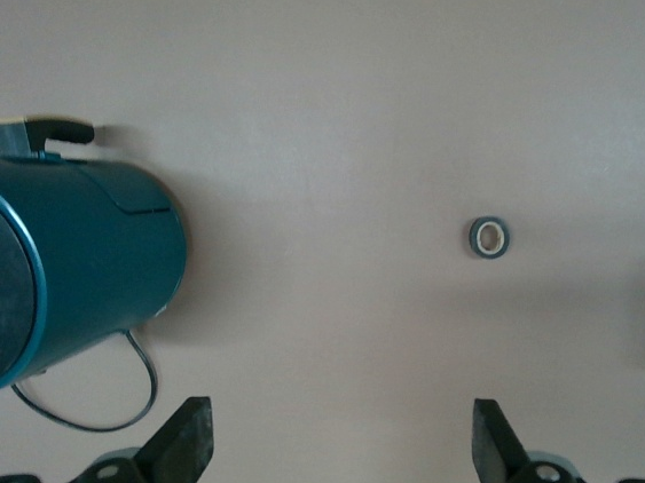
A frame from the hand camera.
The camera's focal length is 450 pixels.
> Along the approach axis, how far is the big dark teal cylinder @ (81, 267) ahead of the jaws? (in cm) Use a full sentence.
The fingertips would draw level with the big dark teal cylinder @ (81, 267) after a forward move of 25.8 cm.
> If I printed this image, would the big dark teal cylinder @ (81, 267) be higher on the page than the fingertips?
Yes.
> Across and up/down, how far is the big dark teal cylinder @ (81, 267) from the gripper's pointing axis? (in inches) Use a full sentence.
It's 10.4 in left and 1.3 in up in the gripper's frame.
